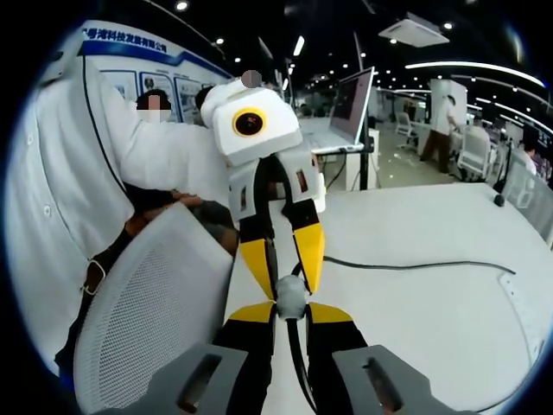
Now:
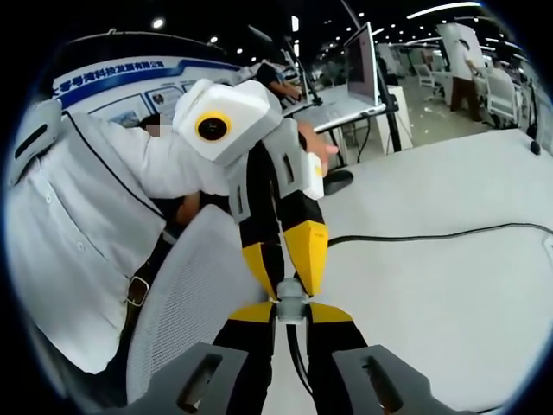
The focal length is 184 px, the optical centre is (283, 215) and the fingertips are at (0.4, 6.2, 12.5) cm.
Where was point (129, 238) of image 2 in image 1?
[99, 217]
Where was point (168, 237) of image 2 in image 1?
[129, 228]
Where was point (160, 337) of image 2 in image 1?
[110, 334]
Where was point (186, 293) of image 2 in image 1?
[141, 291]
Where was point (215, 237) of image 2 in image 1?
[177, 237]
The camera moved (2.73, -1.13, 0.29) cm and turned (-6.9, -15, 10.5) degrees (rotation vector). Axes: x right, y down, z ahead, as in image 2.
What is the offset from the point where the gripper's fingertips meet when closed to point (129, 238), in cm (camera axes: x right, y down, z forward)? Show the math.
Match in image 1: (99, 217)
Lens distortion: too large to triangulate
Depth ≈ 19.6 cm
Right of the camera ≈ -22.5 cm
Down from the camera ≈ 3.3 cm
Offset = (right, down, depth) - fingertips = (-22.5, 3.3, 19.6) - (0.4, 6.2, 12.5) = (-22.9, -2.9, 7.1) cm
Would closing now pinch that exact spot? no
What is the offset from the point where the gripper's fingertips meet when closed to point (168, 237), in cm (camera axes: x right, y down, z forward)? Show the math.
Match in image 1: (129, 228)
Lens distortion: too large to triangulate
Depth ≈ 27.9 cm
Right of the camera ≈ -20.4 cm
Down from the camera ≈ 3.9 cm
Offset = (right, down, depth) - fingertips = (-20.4, 3.9, 27.9) - (0.4, 6.2, 12.5) = (-20.8, -2.3, 15.4) cm
Would closing now pinch that exact spot? no
